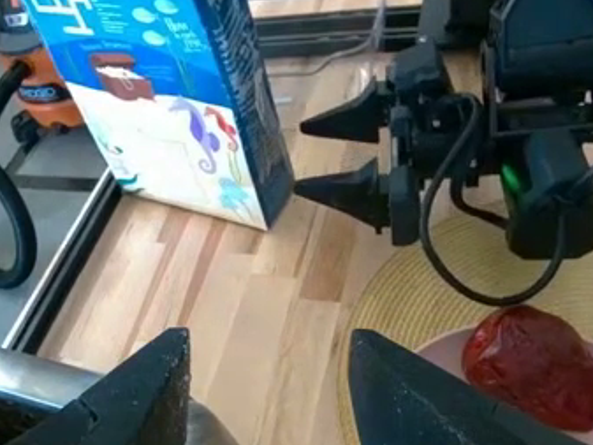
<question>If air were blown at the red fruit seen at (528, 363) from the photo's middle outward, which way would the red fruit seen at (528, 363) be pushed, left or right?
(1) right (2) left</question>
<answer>(1)</answer>
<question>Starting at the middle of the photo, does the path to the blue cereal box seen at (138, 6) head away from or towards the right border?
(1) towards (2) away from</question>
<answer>(2)</answer>
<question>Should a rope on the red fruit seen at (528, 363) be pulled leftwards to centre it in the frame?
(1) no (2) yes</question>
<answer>(2)</answer>
